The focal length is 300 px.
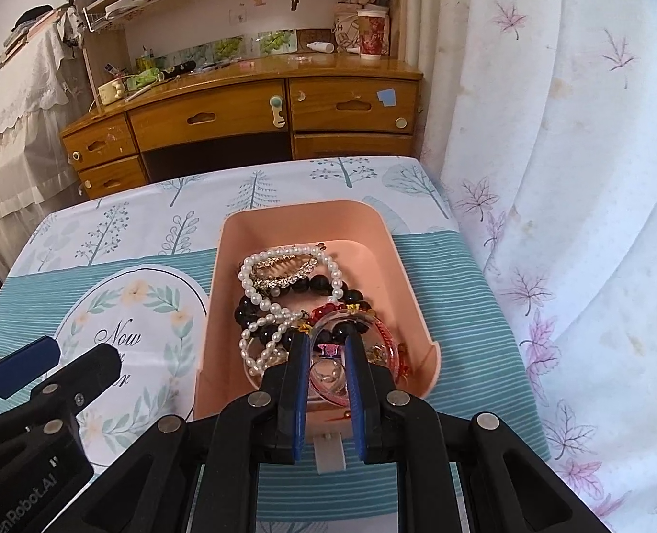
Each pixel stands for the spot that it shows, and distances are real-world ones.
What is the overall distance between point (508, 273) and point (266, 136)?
690 mm

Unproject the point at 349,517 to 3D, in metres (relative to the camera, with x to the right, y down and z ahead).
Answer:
(0.013, 0.146, 0.124)

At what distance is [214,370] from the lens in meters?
0.16

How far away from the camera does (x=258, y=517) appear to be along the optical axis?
0.404ft

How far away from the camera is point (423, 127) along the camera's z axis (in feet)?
2.31

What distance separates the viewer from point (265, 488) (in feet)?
0.45

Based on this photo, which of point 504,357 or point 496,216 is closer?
point 504,357

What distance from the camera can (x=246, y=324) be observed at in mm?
182

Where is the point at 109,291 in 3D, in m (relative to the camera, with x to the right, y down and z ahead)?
(-0.227, 0.025, 0.242)

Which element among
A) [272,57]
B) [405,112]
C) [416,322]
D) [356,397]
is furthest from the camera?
[272,57]

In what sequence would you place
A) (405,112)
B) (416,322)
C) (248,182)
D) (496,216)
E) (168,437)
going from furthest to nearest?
(405,112) → (496,216) → (248,182) → (416,322) → (168,437)

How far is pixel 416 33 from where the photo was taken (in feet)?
2.09

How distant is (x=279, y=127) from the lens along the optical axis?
0.73 metres

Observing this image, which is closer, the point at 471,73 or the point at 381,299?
the point at 381,299

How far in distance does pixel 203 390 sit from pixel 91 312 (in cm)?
19.4

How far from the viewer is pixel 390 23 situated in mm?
723

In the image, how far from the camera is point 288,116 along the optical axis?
71.3 cm

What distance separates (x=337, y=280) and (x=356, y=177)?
18.9 cm

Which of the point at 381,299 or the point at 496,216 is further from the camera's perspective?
the point at 496,216

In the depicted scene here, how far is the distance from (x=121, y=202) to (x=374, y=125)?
2.105 ft

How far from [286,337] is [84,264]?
0.30 m

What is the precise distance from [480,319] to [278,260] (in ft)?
0.56

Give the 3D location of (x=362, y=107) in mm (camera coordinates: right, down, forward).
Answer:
(90, -418, 692)
